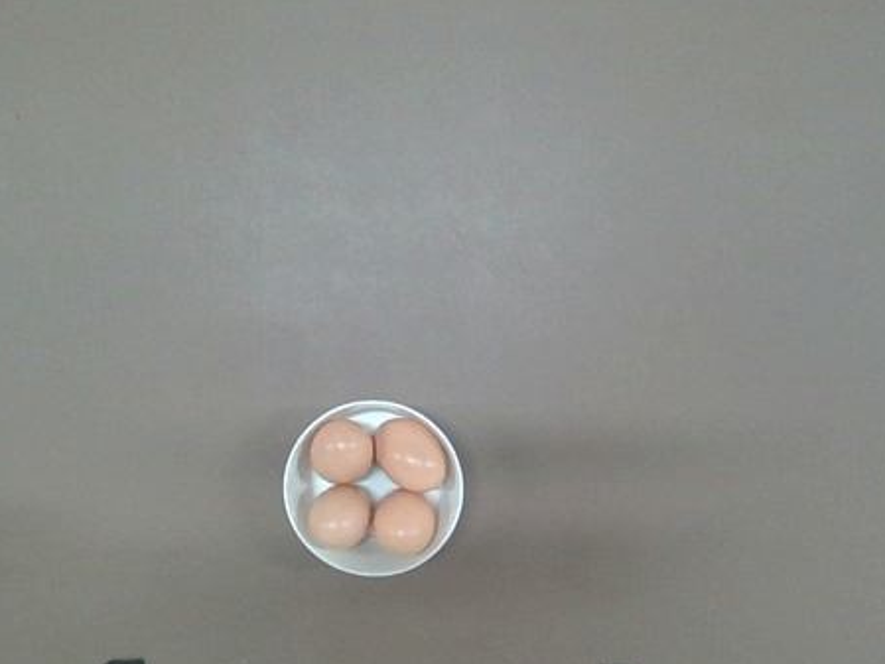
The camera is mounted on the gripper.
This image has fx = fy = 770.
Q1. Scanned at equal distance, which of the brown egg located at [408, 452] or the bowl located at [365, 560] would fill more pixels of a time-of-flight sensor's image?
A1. the bowl

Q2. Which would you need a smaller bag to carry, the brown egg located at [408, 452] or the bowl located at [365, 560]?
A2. the brown egg

